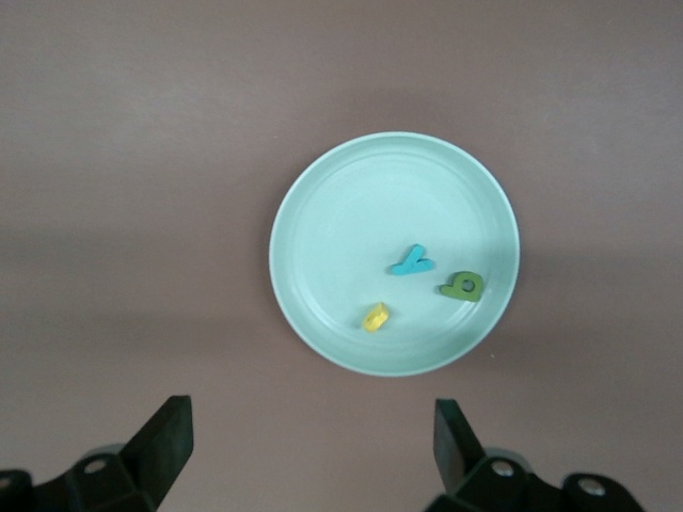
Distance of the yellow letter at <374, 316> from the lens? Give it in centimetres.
34.9 cm
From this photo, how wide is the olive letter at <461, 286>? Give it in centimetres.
3.0 cm
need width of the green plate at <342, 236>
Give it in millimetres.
199 mm
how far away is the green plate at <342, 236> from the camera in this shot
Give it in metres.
0.345 m
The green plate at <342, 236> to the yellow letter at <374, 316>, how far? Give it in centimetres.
7.3 cm
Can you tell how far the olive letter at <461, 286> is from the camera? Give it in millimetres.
346 mm
